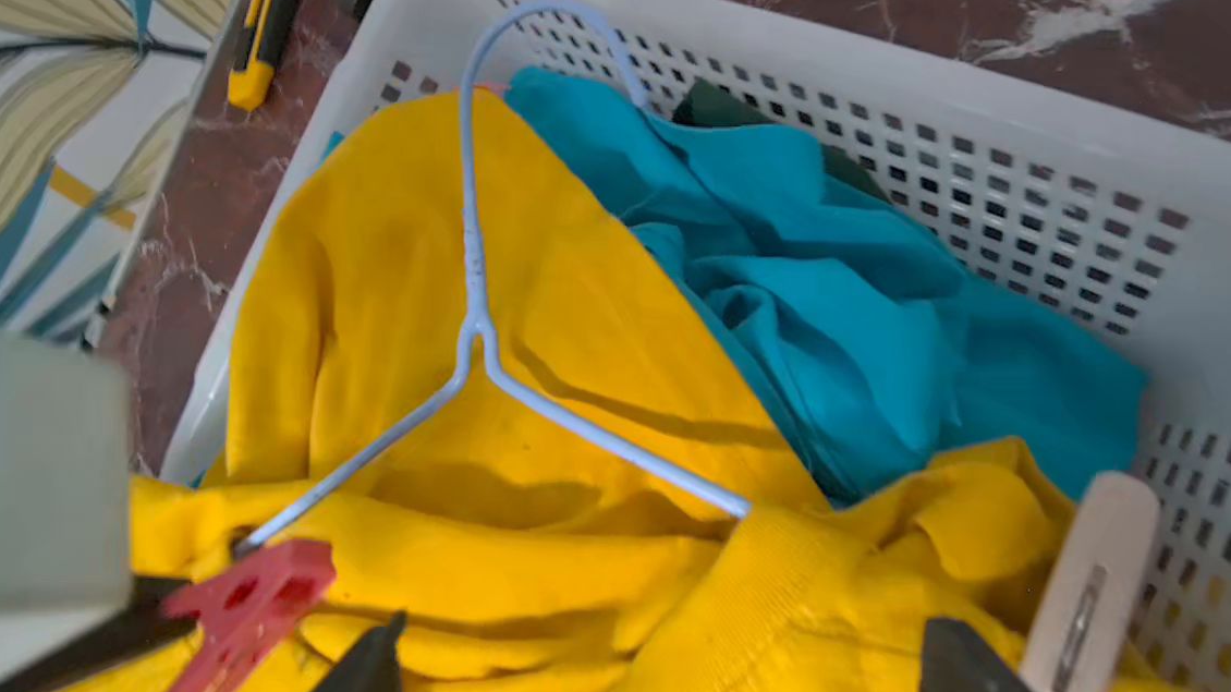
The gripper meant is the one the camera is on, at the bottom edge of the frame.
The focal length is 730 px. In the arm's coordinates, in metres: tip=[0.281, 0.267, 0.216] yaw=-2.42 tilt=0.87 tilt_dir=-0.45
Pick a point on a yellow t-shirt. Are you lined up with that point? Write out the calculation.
Yellow t-shirt: at (659, 667)
Where the gripper would land if lowered vertically: (801, 599)
Offset right in the picture ≈ -0.032 m
Offset up in the picture ≈ -0.015 m
Picture right, in the arm's axes = (cos(yaw), sin(yaw)) = (cos(-2.42), sin(-2.42)) = (-0.751, -0.661)
Picture up, in the arm's axes = (-sin(yaw), cos(yaw)) = (0.661, -0.751)
Move = offset right × picture right + offset up × picture up = -0.032 × (-0.751, -0.661) + (-0.015) × (0.661, -0.751) = (0.014, 0.032) m
New position = tip + move = (0.281, 0.267) + (0.014, 0.032) = (0.295, 0.299) m
Distance to move = √(0.014² + 0.032²) = 0.035 m
Lined up (within 0.02 m)? 0.035 ≥ 0.02, so no
